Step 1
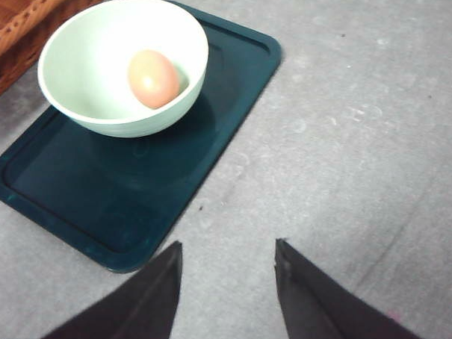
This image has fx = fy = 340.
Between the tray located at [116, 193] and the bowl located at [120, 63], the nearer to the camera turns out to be the tray.
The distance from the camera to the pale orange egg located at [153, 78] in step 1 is 27.9 cm.
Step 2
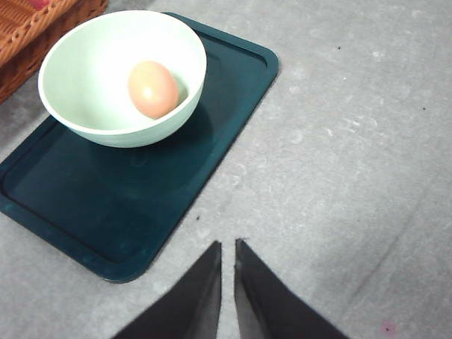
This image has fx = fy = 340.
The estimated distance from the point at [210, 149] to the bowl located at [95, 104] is 11.3 cm.
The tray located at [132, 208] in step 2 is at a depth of 27.6 cm.
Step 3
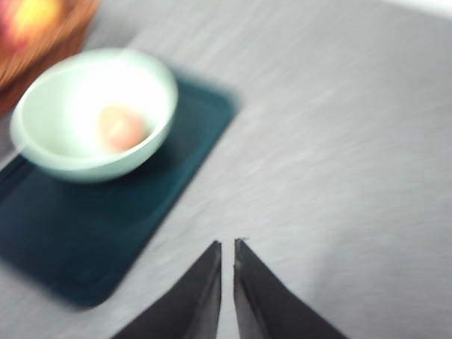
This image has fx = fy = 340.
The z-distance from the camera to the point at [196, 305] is 8.0 cm.
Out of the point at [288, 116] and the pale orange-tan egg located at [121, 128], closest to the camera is the pale orange-tan egg located at [121, 128].
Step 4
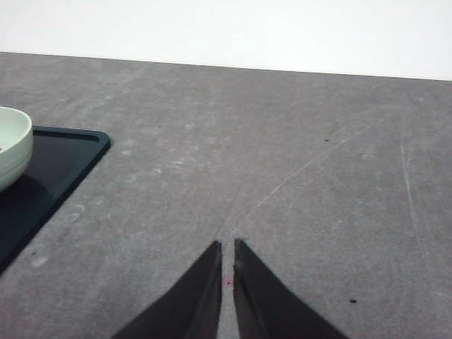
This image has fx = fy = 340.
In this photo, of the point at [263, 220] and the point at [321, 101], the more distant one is the point at [321, 101].
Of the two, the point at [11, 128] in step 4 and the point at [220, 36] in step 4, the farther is the point at [220, 36] in step 4.
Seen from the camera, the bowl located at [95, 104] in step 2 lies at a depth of 30.9 cm.
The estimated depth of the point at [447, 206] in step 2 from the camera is 27.7 cm.
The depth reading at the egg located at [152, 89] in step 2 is 28.3 cm.
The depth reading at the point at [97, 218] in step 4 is 30.8 cm.
